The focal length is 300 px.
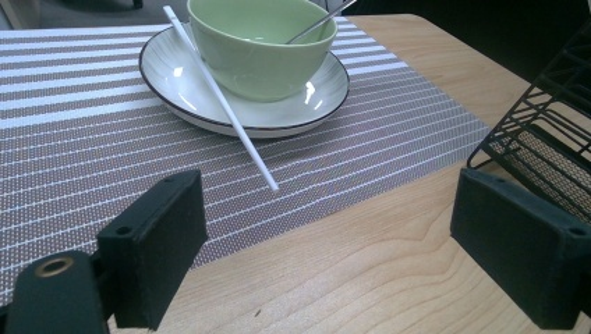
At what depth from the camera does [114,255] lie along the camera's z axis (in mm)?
61

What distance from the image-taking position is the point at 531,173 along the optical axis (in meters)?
0.282

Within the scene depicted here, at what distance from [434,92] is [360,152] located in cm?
16.3

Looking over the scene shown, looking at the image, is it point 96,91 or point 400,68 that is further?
point 400,68

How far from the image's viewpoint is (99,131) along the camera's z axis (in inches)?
8.80

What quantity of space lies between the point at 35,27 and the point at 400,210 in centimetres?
168.1

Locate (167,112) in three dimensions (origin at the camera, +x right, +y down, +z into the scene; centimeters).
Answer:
(-10.6, -4.5, 25.1)

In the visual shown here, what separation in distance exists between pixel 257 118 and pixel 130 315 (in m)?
0.202

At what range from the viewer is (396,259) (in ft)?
0.638

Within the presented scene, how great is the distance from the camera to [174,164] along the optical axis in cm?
21.5

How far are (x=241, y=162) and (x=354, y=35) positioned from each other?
0.299 metres

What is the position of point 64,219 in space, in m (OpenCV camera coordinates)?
(-0.134, 0.031, 0.174)

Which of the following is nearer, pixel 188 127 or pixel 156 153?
pixel 156 153

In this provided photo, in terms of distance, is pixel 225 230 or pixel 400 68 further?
pixel 400 68

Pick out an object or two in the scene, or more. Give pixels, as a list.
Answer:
- bowl (261, 42)
- basket (551, 139)

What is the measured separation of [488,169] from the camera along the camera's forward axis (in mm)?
272

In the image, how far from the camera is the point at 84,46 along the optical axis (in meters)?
0.295

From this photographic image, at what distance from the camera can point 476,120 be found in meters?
0.331
